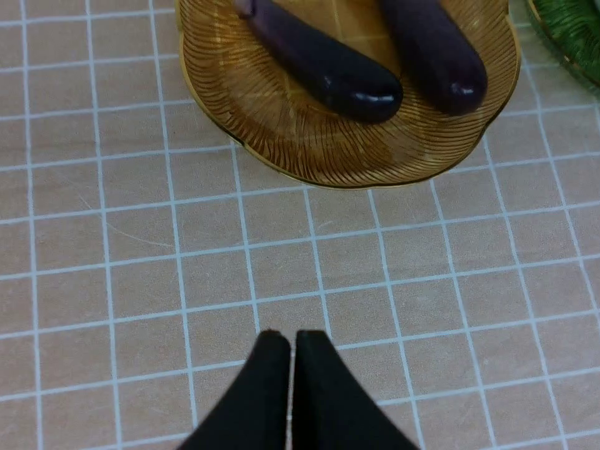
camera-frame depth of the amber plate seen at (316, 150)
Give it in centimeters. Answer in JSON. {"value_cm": 41.6}
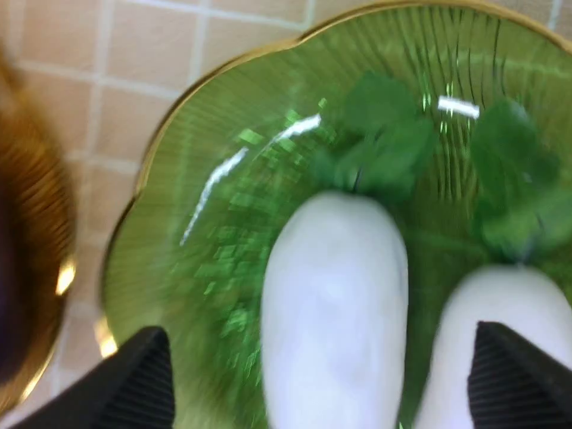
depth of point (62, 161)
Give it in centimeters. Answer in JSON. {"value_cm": 24.7}
